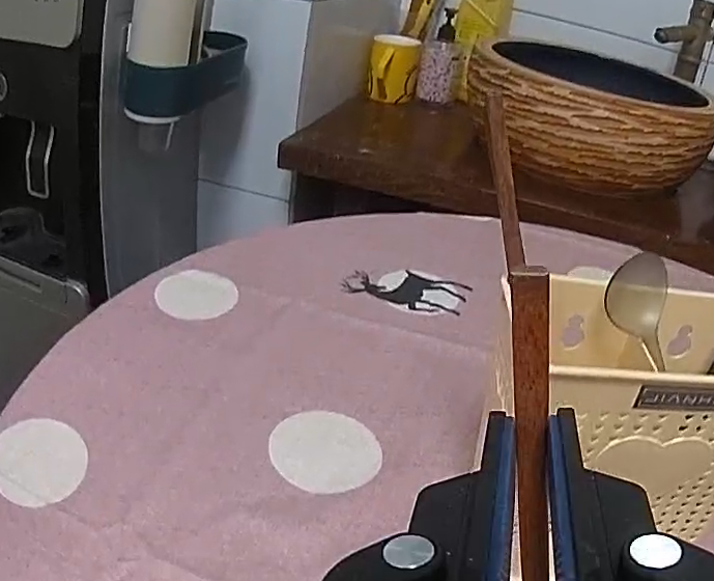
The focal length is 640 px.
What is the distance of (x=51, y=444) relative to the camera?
360mm

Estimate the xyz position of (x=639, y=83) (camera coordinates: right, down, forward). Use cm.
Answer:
(46.0, -35.1, 94.6)

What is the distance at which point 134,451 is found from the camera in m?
0.366

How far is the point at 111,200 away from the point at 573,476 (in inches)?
30.71

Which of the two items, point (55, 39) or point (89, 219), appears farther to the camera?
point (89, 219)

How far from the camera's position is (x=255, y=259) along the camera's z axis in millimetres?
564

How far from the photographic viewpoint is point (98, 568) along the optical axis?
0.963 ft

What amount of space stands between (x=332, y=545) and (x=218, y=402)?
0.131 meters

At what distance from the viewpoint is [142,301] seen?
1.625ft

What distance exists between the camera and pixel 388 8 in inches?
41.87

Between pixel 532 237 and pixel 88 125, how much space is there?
1.731ft

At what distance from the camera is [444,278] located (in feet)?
1.865

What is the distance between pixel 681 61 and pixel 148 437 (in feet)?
3.225

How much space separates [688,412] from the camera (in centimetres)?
22.9

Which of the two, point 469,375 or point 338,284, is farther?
point 338,284

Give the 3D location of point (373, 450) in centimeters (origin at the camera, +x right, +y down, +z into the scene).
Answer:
(0.8, 9.8, 38.6)

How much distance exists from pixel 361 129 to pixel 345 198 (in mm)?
117

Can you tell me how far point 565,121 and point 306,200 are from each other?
1.310 ft

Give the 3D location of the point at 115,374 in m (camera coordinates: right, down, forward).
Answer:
(-0.172, 0.057, 0.421)

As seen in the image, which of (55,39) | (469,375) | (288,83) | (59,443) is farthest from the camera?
(288,83)

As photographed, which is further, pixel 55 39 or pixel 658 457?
pixel 55 39

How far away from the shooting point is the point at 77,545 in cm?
30.3

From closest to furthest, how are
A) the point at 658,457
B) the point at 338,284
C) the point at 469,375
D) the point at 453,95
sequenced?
1. the point at 658,457
2. the point at 469,375
3. the point at 338,284
4. the point at 453,95
